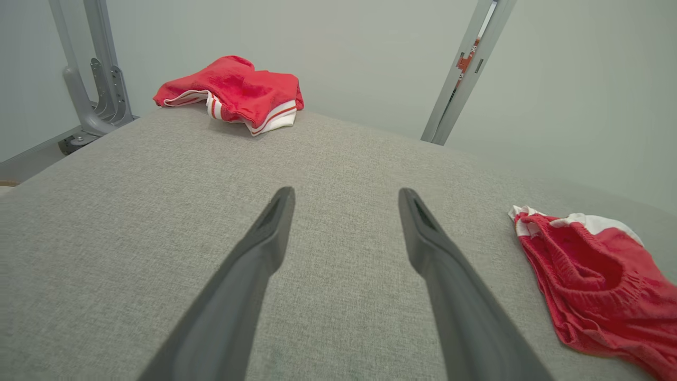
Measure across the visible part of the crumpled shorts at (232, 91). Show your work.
Actual size ≈ 18.6 cm
Endpoints: (184, 76), (296, 111)
Size in pixels = √((296 - 184)² + (111 - 76)²) = 117 px
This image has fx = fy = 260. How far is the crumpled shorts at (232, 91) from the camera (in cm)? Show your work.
Distance = focal length · actual size / size in pixels = 260 · 18.6 / 117 = 41.3 cm
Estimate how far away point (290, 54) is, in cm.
69.6
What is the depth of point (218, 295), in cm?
6.2
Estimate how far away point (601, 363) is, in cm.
18.9
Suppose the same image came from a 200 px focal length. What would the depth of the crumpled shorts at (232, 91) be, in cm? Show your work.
Distance = focal length · actual size / size in pixels = 200 · 18.6 / 117 = 31.8 cm
